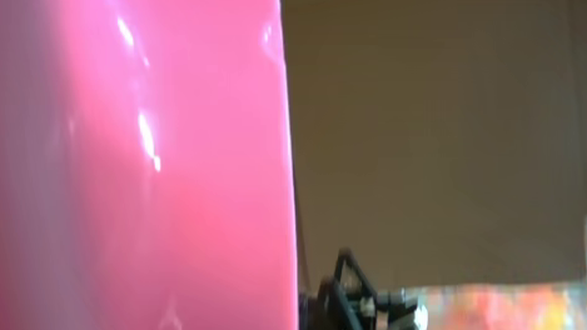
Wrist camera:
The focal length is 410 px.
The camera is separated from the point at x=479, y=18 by 91.5 cm.
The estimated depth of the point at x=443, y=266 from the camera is 101.3 cm.
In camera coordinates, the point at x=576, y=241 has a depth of 93.7 cm.
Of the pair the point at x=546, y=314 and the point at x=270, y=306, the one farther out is the point at x=546, y=314.
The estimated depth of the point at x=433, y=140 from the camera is 97.2 cm.
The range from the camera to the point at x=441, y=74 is 94.9 cm.
